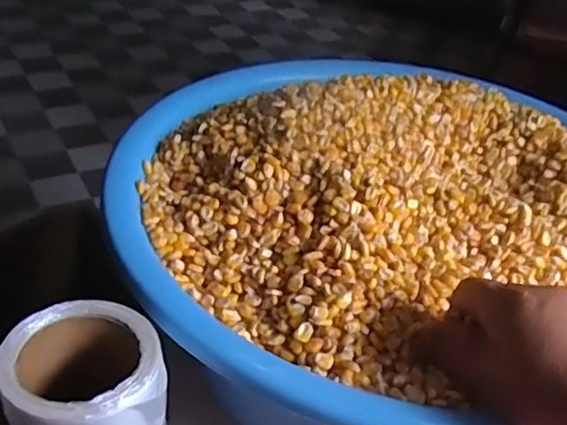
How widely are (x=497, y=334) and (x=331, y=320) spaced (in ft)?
0.30

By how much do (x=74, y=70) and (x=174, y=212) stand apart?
197.7 centimetres

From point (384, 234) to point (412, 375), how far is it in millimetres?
100

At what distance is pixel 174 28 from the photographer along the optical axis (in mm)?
2704

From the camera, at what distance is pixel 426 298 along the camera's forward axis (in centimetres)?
37.4

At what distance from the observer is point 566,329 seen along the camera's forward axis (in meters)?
0.28

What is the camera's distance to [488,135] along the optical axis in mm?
517

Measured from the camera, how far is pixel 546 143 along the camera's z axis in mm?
507

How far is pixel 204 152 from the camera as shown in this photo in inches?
18.62

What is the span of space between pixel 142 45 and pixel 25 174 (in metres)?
1.00

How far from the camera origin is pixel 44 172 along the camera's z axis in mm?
1728

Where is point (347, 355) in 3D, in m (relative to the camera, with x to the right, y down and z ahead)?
(0.036, 0.081, 0.331)

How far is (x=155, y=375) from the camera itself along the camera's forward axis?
0.30 m

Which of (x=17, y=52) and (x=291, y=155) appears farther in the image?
(x=17, y=52)

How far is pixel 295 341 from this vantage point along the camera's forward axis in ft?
1.12

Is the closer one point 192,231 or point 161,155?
point 192,231

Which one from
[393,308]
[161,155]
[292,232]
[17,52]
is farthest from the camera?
[17,52]

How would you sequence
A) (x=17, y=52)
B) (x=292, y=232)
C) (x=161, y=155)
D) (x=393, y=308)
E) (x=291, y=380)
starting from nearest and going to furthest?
(x=291, y=380) → (x=393, y=308) → (x=292, y=232) → (x=161, y=155) → (x=17, y=52)

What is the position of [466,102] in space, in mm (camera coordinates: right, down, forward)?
(154, -91, 529)

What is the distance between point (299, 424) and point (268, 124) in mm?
222

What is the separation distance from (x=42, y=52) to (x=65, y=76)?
198 millimetres

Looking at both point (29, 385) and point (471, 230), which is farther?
point (471, 230)

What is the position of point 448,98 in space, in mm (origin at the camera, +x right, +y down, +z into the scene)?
(139, -94, 525)
